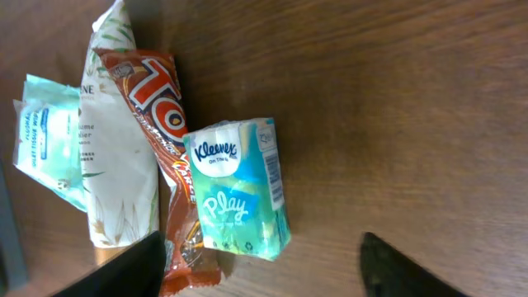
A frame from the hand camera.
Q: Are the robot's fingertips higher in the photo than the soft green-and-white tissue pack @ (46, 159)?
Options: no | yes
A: no
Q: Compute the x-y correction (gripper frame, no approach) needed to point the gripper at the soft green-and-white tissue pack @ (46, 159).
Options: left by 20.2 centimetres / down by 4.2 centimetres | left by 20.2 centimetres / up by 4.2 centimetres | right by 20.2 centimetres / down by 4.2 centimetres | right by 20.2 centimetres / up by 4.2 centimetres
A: left by 20.2 centimetres / down by 4.2 centimetres
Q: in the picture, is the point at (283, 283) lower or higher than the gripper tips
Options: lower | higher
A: lower
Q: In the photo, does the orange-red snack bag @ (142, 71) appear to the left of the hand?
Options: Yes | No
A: Yes
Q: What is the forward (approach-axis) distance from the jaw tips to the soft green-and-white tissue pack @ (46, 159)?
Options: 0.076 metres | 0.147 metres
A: 0.147 metres
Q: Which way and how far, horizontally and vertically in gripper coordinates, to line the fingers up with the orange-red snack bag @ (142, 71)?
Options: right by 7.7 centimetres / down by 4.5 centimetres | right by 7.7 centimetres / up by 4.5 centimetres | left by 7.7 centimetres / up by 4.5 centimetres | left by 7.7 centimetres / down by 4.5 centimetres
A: left by 7.7 centimetres / up by 4.5 centimetres
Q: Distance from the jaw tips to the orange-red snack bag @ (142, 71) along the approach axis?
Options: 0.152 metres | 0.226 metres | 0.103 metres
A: 0.103 metres
